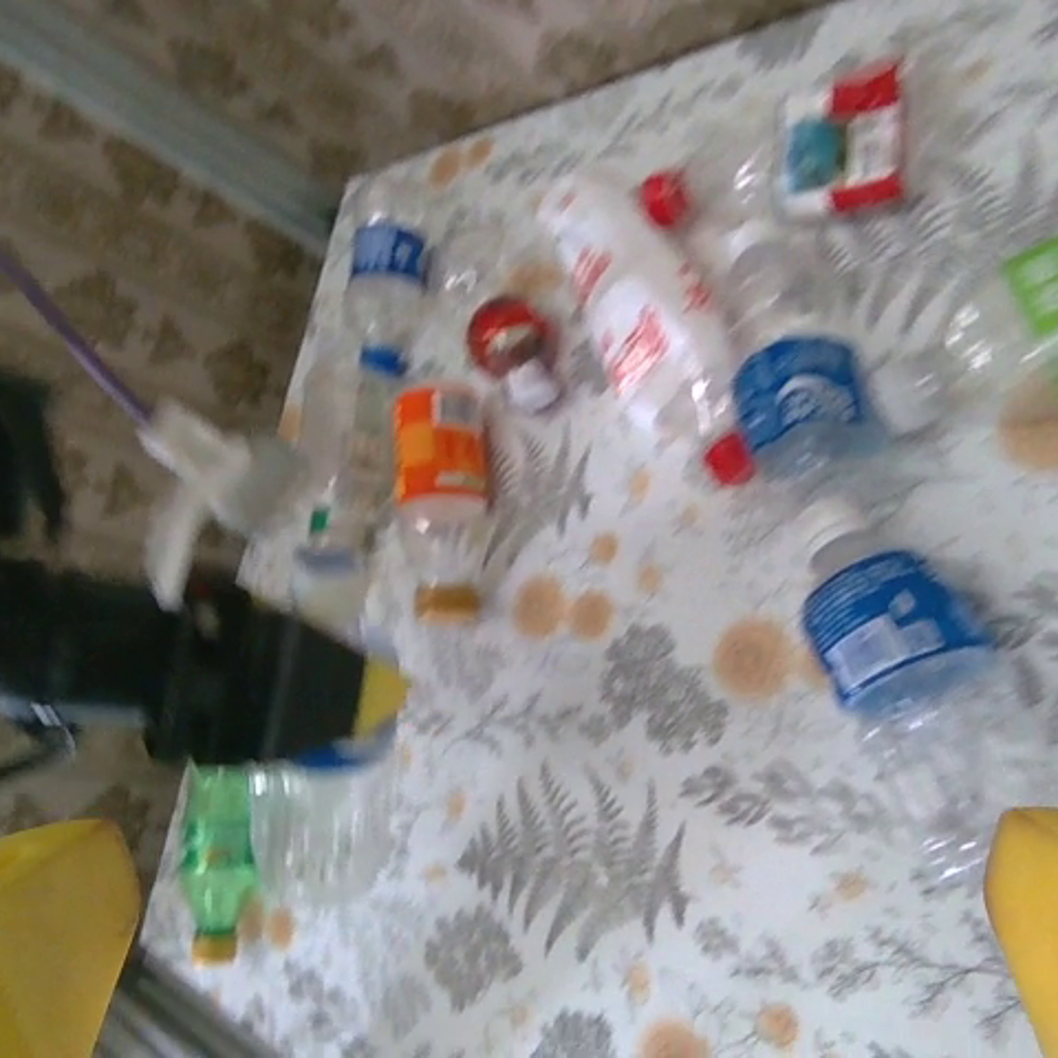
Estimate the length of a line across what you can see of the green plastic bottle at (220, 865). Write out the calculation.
Real span: about 4.9 cm
Endpoints: (181, 865), (254, 865)
Span in the image = 254 - 181 = 73 px
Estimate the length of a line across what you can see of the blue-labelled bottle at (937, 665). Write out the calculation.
Real span: about 6.2 cm
Endpoints: (842, 711), (991, 640)
Span in the image = sqrt((991 - 842)^2 + (711 - 640)^2) = 165 px
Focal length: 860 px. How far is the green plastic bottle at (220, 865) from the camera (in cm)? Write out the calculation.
Depth = focal length * real span / span in the image = 860 * 4.9 / 73 = 57.7 cm
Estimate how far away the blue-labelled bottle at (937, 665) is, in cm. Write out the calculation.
Depth = focal length * real span / span in the image = 860 * 6.2 / 165 = 32.3 cm
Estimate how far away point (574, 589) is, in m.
0.513
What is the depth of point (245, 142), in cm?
78.2
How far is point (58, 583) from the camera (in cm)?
31.5
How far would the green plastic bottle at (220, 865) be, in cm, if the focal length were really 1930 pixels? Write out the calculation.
Depth = focal length * real span / span in the image = 1930 * 4.9 / 73 = 129.5 cm
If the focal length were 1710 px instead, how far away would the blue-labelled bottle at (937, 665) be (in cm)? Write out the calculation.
Depth = focal length * real span / span in the image = 1710 * 6.2 / 165 = 64.3 cm
